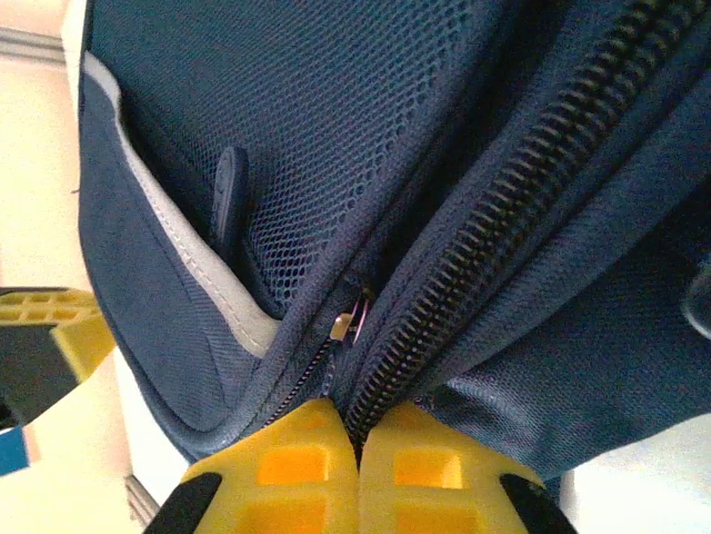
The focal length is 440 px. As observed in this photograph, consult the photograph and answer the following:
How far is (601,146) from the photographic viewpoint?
62mm

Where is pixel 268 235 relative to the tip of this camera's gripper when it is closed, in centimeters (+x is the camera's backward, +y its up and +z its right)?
(-1.8, 4.2, -2.3)

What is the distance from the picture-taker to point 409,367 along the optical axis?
77mm

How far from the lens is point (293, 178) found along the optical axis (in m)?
0.105

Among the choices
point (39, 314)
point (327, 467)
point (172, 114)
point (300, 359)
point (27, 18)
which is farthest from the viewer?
point (27, 18)

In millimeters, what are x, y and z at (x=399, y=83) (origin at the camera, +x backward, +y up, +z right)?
(-85, 35, 9)

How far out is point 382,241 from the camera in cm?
8.6

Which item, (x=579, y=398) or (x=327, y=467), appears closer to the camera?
(x=327, y=467)

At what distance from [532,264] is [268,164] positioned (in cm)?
7.0

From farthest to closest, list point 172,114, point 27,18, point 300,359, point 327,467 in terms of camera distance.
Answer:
point 27,18 → point 172,114 → point 300,359 → point 327,467

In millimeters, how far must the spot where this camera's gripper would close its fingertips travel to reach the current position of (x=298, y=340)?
22

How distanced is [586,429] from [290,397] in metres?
0.077

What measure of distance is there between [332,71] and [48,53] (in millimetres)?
822

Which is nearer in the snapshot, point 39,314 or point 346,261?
point 346,261

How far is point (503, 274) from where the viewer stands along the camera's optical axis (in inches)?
2.80

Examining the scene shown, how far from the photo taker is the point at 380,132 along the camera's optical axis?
0.288ft

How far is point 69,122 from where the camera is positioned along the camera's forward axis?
717 mm

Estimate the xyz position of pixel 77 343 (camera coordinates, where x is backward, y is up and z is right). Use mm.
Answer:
(-220, -40, -140)

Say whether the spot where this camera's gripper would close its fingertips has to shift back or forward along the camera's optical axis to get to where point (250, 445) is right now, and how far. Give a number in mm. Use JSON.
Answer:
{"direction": "back", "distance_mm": 22}

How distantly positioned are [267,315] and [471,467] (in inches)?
2.45

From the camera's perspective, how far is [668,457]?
0.425ft

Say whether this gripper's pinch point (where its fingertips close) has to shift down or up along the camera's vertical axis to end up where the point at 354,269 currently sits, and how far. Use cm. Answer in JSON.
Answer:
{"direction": "up", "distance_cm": 3.3}

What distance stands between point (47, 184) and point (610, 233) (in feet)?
2.732

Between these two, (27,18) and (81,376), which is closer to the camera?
(81,376)

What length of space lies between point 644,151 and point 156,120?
0.152 m

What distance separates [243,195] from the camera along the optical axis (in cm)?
11.6

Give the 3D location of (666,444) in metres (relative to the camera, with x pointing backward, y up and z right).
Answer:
(-0.129, -0.054, 0.094)
